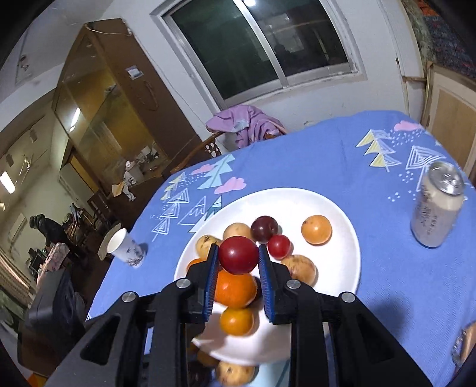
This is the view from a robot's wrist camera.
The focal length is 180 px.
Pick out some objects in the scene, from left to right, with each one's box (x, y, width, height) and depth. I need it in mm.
- wooden chair: [87, 190, 28, 39], 1541 mm
- white paper cup: [107, 228, 38, 40], 340 mm
- wooden chair: [170, 127, 117, 47], 1173 mm
- white plate: [174, 188, 187, 177], 186 mm
- brown potato: [196, 235, 26, 24], 224 mm
- purple cloth: [206, 105, 77, 44], 966 mm
- orange fruit: [214, 269, 43, 39], 165 mm
- orange fruit: [219, 307, 35, 29], 164 mm
- brown potato: [223, 222, 30, 18], 262 mm
- red cherry tomato: [267, 235, 24, 25], 222 mm
- brown potato: [280, 255, 37, 31], 175 mm
- orange fruit: [301, 215, 31, 30], 210 mm

